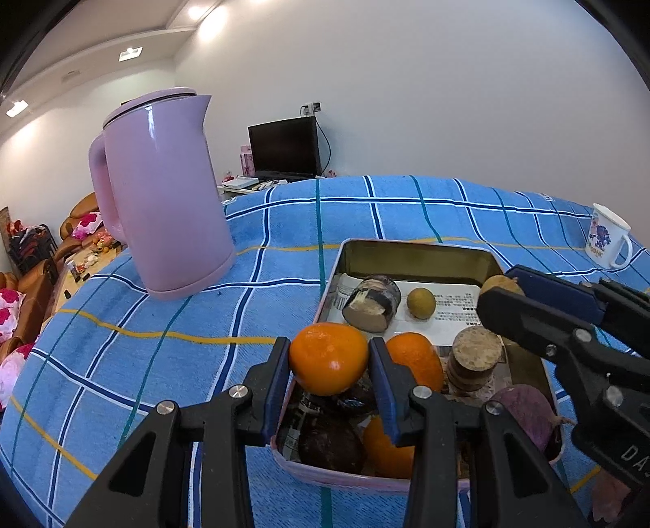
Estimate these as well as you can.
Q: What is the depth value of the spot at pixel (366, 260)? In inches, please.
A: I'd estimate 9.7 in.
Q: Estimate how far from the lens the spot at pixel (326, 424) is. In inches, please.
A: It's about 4.2 in away.
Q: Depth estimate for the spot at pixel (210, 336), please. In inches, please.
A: I'd say 7.8 in.
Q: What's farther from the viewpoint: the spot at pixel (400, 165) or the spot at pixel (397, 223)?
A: The more distant is the spot at pixel (400, 165).
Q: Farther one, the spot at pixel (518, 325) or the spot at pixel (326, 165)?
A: My answer is the spot at pixel (326, 165).
